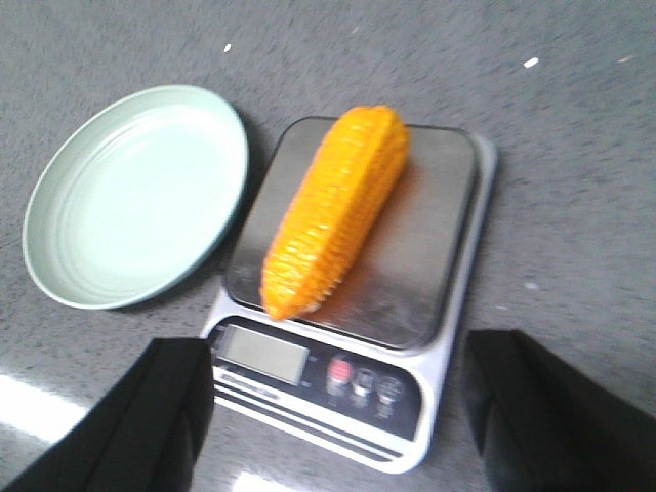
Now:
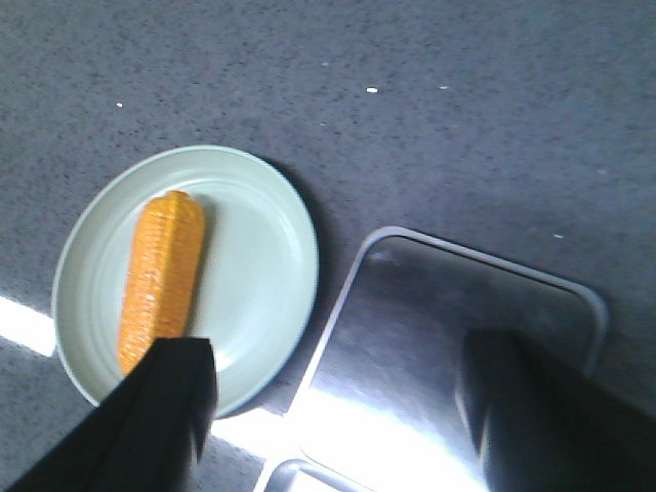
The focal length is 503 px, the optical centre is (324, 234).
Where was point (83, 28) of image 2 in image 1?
[80, 33]
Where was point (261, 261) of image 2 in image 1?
[208, 171]
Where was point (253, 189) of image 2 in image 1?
[203, 115]
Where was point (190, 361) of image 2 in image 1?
on the gripper
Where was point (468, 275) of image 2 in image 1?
hidden
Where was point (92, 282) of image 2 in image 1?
[65, 209]
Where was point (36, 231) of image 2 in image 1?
[25, 184]
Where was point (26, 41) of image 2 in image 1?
[35, 50]
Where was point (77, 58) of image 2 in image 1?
[73, 55]
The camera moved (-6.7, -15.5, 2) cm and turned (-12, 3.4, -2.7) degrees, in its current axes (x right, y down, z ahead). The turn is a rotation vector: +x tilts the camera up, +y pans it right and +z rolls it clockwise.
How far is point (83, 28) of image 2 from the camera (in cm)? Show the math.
Match in image 1: (80, 33)
Lens distortion: small
With the camera's turn undone = (80, 33) rotated by (12, -3.4, 2.7) degrees = (23, -127)
Disparity in y = -127 − 28 = -155 px
Pixels from centre = -127 − 234 = -361 px
Depth = (focal length × move down − pixels from centre × move ahead) / disparity = (503 × (-15.5) − (-361) × 2) / (-155) = (-7796.5 − (-722)) / (-155) = -7074.5 / (-155) = 45.6 cm
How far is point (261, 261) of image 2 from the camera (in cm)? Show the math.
Match in image 1: (208, 171)
Lens distortion: small
With the camera's turn undone = (208, 171) rotated by (12, -3.4, 2.7) degrees = (175, 51)
Disparity in y = 51 − 261 = -210 px
Pixels from centre = 51 − 234 = -183 px
Depth = (focal length × move down − pixels from centre × move ahead) / disparity = (503 × (-15.5) − (-183) × 2) / (-210) = (-7796.5 − (-366)) / (-210) = -7430.5 / (-210) = 35.4 cm
